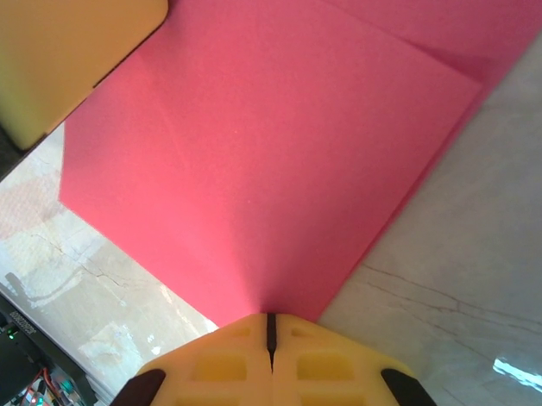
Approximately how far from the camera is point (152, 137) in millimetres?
89

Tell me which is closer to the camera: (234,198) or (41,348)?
(234,198)

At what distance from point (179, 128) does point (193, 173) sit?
0.012 meters

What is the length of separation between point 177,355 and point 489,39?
7.4 centimetres

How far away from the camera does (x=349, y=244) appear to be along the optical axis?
2.68 inches

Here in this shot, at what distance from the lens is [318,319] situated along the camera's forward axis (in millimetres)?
83

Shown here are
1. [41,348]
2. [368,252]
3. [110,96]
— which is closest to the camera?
[368,252]

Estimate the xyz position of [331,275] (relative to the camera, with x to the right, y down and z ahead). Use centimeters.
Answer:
(1.3, 1.6, 7.4)

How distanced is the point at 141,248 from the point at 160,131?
0.173ft

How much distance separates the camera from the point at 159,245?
0.112 meters

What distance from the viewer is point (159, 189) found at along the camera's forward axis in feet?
0.321

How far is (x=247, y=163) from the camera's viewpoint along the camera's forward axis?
74 mm

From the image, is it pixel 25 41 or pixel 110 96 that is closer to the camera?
pixel 25 41

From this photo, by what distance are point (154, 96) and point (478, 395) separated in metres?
0.095

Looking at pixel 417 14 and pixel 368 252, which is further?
pixel 368 252

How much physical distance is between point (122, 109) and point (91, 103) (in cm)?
1.5

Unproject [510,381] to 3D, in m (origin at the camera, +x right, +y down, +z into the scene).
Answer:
(0.044, 0.032, 0.061)

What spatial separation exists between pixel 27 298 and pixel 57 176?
229 mm

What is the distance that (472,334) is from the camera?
0.062 m

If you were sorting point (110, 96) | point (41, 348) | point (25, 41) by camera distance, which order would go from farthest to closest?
point (41, 348)
point (110, 96)
point (25, 41)

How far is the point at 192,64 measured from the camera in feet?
0.230

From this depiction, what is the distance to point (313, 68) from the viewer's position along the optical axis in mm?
56

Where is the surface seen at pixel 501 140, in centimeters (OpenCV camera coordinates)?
(3.1, -0.8, 4.6)
